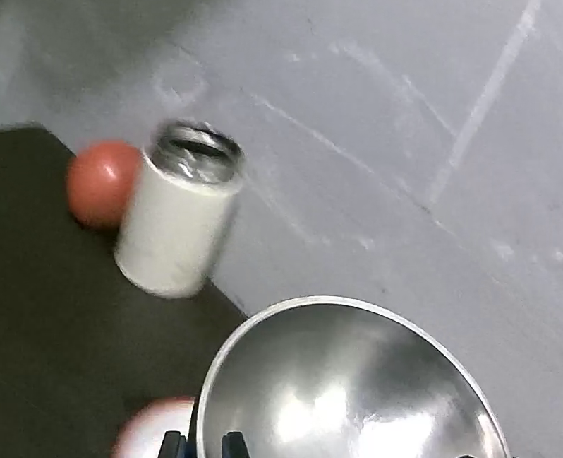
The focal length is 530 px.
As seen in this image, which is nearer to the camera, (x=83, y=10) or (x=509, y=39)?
(x=509, y=39)

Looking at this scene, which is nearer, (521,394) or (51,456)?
(51,456)

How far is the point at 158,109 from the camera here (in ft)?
1.323

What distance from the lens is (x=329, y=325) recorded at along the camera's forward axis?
0.645 feet

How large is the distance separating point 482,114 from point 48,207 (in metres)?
0.324

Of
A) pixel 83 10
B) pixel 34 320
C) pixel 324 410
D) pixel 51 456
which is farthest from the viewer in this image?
pixel 83 10

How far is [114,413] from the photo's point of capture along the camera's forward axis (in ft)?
0.894

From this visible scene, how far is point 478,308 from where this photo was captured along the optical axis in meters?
0.279

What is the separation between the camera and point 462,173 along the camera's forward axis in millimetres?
274

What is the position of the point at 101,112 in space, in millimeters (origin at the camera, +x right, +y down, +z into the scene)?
(-157, -108, 451)

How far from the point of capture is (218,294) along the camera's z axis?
0.394 metres

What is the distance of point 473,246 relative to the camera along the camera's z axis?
0.276 m

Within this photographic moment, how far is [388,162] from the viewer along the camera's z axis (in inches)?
11.78

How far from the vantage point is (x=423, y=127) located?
0.282 metres

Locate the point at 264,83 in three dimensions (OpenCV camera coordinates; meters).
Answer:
(-0.009, -0.095, 0.341)

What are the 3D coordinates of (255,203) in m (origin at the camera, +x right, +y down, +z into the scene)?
(-0.018, -0.018, 0.364)

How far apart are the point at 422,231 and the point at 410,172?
0.034 m

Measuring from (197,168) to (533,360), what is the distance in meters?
0.228

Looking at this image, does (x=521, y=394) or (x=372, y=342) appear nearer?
(x=372, y=342)

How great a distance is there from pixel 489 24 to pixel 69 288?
11.95 inches

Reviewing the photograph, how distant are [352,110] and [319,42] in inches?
1.83

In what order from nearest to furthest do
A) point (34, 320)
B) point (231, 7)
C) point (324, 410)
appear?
point (324, 410)
point (34, 320)
point (231, 7)

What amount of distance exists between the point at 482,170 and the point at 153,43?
264mm
